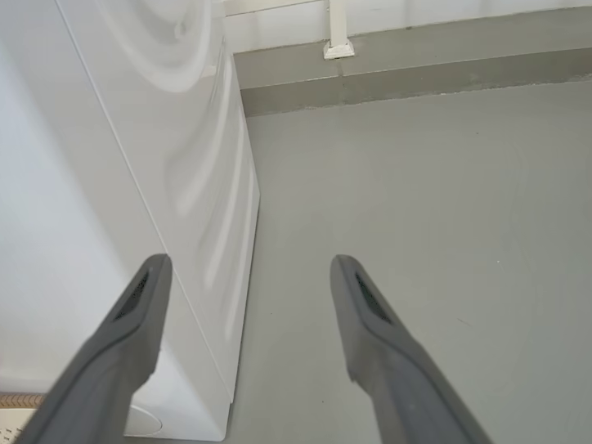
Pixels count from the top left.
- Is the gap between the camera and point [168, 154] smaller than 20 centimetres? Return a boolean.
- False
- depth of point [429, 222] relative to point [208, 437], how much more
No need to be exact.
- 24 centimetres
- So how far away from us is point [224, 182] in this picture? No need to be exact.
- 47 centimetres
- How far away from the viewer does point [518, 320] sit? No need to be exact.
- 52 centimetres
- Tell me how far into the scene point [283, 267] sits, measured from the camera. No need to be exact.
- 62 centimetres
